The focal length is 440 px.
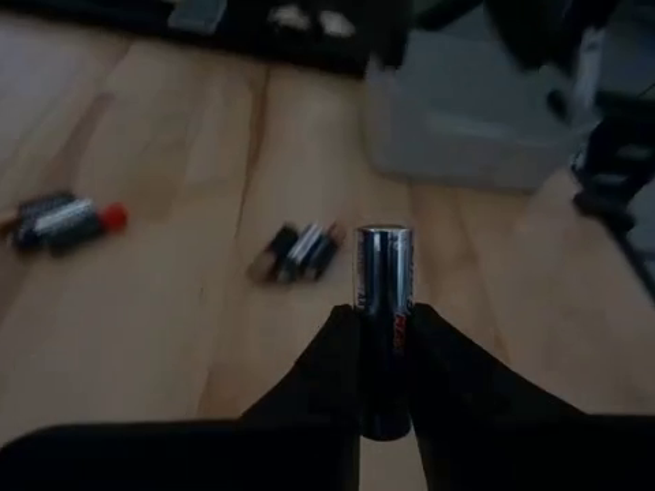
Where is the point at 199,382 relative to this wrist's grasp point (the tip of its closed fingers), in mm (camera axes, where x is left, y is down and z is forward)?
(81, 52, 126)

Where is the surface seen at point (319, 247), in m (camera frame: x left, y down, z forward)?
(0.005, 0.001, 0.298)

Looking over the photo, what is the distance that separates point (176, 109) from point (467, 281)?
0.292 metres

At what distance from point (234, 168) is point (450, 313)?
0.666 feet

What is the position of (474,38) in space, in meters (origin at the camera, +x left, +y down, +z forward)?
(-0.160, -0.226, 0.477)

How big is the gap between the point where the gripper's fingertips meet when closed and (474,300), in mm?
222

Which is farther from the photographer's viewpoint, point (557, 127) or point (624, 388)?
point (557, 127)

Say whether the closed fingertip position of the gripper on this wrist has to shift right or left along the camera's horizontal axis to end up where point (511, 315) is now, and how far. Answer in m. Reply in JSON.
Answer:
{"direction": "right", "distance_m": 0.116}

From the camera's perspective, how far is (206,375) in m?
0.238

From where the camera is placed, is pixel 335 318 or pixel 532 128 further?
pixel 532 128

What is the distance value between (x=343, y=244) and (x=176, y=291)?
0.388ft

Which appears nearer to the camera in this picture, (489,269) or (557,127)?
(489,269)

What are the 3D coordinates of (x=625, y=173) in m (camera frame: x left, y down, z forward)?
(-0.413, -0.099, 0.593)

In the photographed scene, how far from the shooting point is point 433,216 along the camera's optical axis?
368 millimetres

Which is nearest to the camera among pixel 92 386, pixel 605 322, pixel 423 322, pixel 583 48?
pixel 423 322

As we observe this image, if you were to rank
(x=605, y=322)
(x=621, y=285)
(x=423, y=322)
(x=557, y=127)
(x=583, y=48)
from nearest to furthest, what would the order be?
1. (x=423, y=322)
2. (x=605, y=322)
3. (x=621, y=285)
4. (x=557, y=127)
5. (x=583, y=48)

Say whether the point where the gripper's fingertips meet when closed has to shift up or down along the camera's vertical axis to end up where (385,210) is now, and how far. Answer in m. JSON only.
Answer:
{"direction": "up", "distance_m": 0.048}

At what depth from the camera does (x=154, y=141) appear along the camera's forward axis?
0.365 metres

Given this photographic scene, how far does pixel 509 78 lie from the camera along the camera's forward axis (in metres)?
0.460

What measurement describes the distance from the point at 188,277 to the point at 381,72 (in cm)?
22.8

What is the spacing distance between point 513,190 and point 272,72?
11.08 inches

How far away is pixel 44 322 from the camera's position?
0.242 metres

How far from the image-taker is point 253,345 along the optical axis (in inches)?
10.06

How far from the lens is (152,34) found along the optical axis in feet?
1.578

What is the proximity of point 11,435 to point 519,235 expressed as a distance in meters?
0.364

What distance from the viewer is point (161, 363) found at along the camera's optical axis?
23.8 centimetres

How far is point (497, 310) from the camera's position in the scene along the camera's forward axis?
0.308 metres
